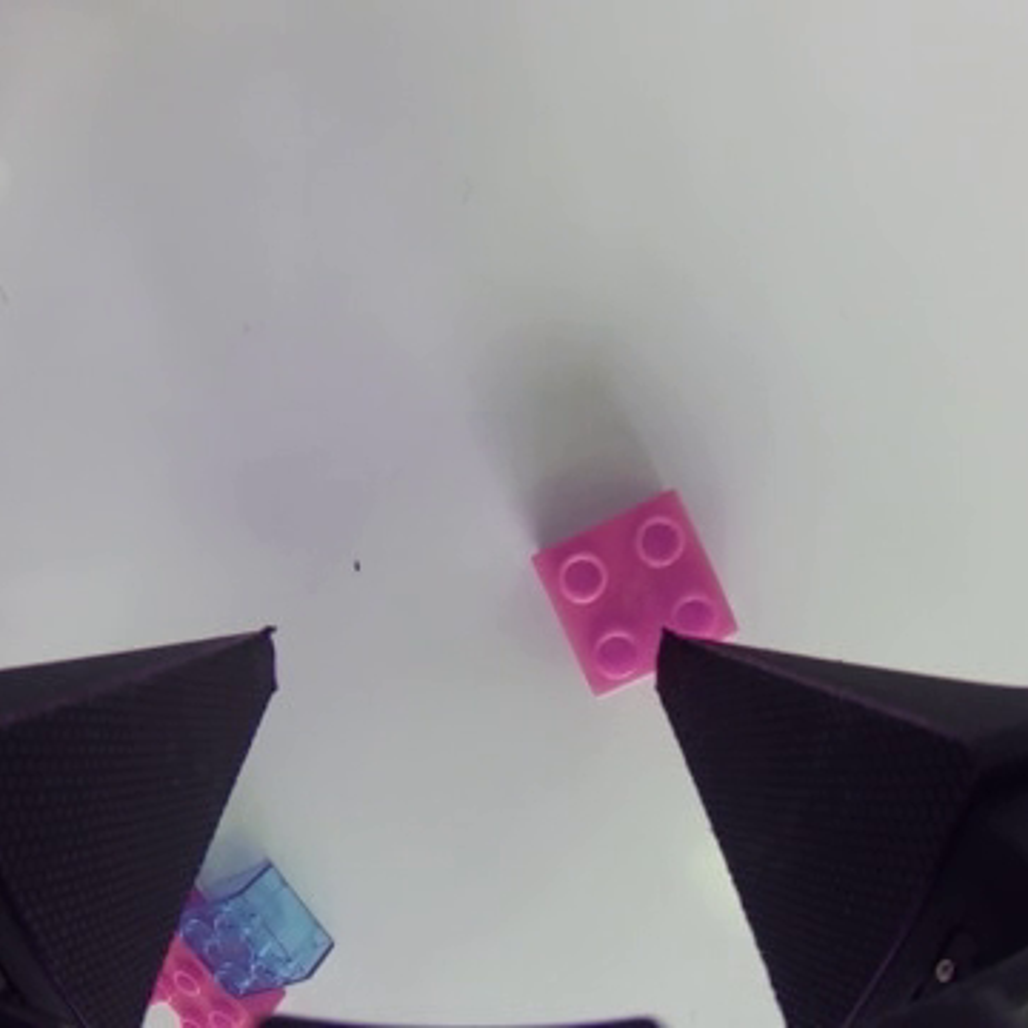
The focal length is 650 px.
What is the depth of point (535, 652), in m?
0.14
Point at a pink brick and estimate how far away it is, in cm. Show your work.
Pixel: (629, 575)
Opposite edges: (562, 628), (707, 559)
Size in pixels = √((707 - 562)² + (628 - 559)²) = 161 px
Real size ≈ 3.2 cm
Depth = focal length × real size / size in pixels = 650 × 3.2 / 161 = 12.9 cm
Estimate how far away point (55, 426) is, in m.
0.17
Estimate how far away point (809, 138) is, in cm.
13.5
